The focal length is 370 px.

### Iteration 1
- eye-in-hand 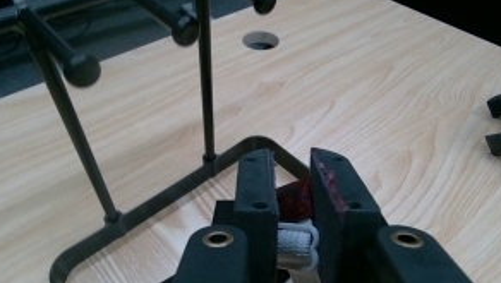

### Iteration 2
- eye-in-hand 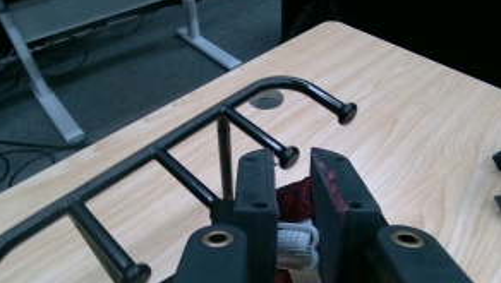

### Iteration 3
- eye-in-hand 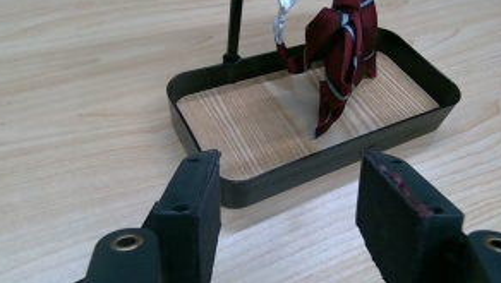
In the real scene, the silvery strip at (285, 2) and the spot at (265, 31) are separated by 0.12 meters, point to point.
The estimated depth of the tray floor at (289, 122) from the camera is 0.26 meters.
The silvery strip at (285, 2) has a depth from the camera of 0.23 meters.
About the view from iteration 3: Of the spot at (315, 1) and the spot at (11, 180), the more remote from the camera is the spot at (315, 1).
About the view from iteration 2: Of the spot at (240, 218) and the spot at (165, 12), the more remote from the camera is the spot at (165, 12).
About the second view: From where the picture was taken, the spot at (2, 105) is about 1.56 meters away.
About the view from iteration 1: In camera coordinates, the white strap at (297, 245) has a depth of 0.09 meters.
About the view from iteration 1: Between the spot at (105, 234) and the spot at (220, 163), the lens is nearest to the spot at (105, 234).
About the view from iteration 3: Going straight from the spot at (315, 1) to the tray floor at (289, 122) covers 0.19 meters.
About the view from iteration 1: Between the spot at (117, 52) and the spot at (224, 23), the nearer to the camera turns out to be the spot at (224, 23).
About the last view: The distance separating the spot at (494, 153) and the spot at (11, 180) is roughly 0.33 meters.
